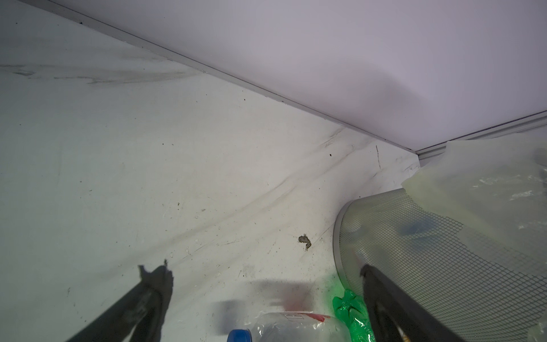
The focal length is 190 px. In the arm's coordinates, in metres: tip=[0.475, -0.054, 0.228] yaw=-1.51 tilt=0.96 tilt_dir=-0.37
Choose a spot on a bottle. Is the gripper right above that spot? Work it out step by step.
Bottle: pixel (278, 327)
Spot straight below the gripper: (193, 259)
Gap right in the picture ≈ 0.125 m
Gap up in the picture ≈ -0.087 m
Picture right, in the arm's axes = (cos(yaw), sin(yaw)) = (cos(-1.51), sin(-1.51)) = (0.061, -0.998)
Picture up, in the arm's axes = (-sin(yaw), cos(yaw)) = (0.998, 0.061)
Move = gap right * picture right + gap up * picture up = 0.125 * (0.061, -0.998) + (-0.087) * (0.998, 0.061) = (-0.079, -0.130) m
Target = tip + move = (0.475, -0.054) + (-0.079, -0.130) = (0.396, -0.184) m
Length of the move = sqrt((-0.079)^2 + (-0.130)^2) = 0.152 m
Lined up (within 0.02 m)? 0.152 >= 0.02, so no
